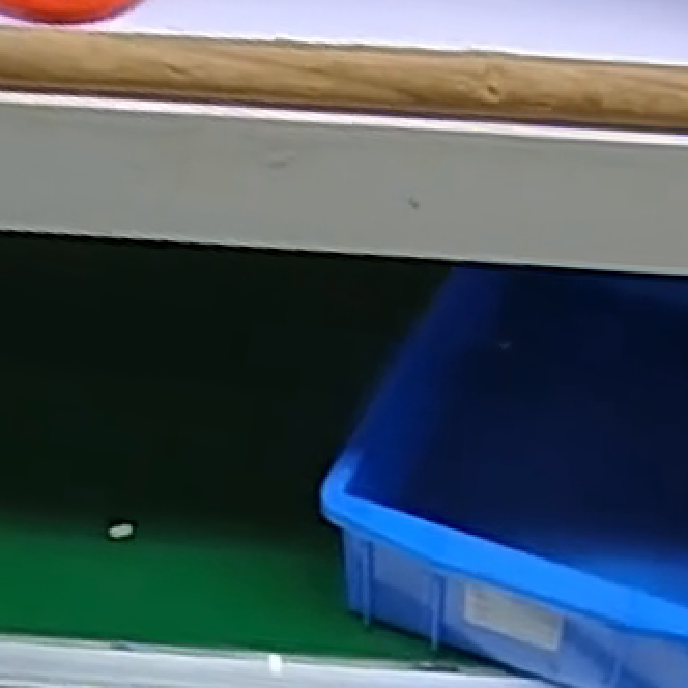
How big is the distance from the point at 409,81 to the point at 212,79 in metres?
0.042

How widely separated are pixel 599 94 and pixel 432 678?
0.733ft

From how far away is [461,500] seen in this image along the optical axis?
0.532 metres

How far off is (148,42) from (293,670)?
0.228 meters

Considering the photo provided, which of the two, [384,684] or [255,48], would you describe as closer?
[255,48]

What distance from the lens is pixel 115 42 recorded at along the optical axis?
29.7 cm

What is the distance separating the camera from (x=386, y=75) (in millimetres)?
295

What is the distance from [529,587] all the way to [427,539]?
0.103 ft

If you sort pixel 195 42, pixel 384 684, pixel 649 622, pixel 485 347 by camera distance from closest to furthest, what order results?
1. pixel 195 42
2. pixel 649 622
3. pixel 384 684
4. pixel 485 347

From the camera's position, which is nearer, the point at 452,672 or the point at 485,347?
the point at 452,672

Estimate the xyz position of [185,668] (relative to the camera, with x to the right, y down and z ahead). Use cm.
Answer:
(-4.9, 10.0, 45.7)

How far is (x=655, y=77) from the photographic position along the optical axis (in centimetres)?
29.2

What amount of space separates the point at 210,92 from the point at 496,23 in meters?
0.092

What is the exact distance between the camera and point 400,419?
469 mm

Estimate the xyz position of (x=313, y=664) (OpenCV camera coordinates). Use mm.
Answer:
(-9, 99, 454)

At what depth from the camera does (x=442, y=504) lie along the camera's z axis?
21.05 inches

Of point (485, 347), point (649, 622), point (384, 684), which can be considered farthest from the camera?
point (485, 347)

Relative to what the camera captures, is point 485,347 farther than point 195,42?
Yes

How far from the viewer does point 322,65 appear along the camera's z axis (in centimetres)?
29.6

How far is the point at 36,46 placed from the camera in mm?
300

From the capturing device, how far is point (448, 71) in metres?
0.295

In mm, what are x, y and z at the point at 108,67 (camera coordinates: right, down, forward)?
(-49, -58, 300)

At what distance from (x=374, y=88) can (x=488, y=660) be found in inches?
8.91
